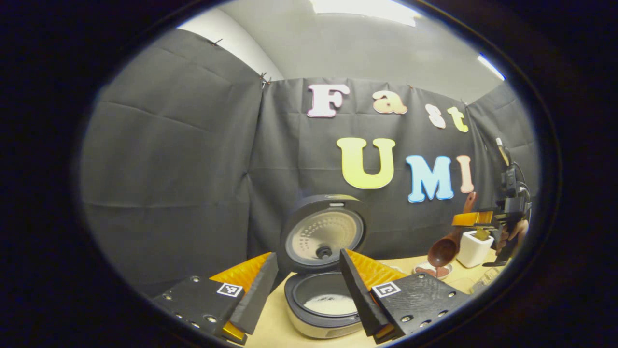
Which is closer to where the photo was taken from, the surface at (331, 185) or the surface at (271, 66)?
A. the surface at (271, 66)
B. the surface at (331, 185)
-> B
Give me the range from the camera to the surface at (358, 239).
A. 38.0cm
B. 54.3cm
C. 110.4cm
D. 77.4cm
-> A
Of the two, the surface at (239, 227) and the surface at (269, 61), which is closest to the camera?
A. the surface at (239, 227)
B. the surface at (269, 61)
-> A
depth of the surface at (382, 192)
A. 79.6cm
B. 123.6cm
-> A
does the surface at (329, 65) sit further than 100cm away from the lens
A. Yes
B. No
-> A
